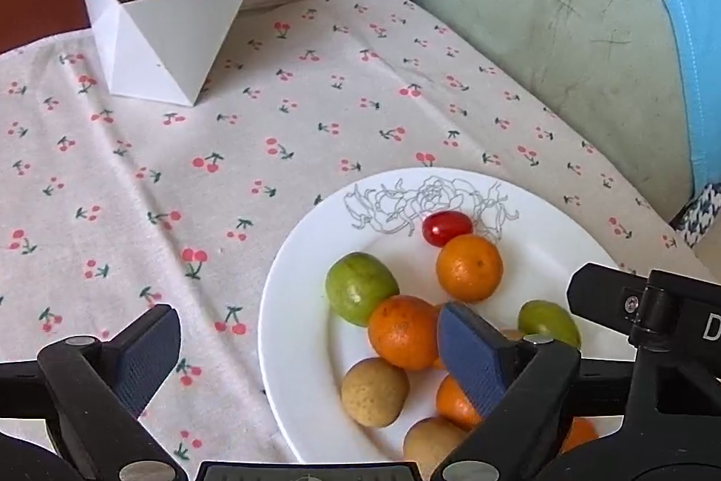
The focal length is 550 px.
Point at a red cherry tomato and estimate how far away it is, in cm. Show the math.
Location: (447, 225)
Edge pixels: (423, 237), (466, 216)
Size in the image = sqrt((466 - 423)^2 + (237 - 216)^2) = 48 px
Actual size: about 2.4 cm
Distance = focal length * actual size / size in the image = 550 * 2.4 / 48 = 27.5 cm
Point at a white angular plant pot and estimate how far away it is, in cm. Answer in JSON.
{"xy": [159, 44], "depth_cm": 29.2}
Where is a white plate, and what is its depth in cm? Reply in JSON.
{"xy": [307, 345], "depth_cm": 22.9}
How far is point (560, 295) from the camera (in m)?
0.273
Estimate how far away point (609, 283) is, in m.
0.139
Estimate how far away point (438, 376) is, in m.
0.234
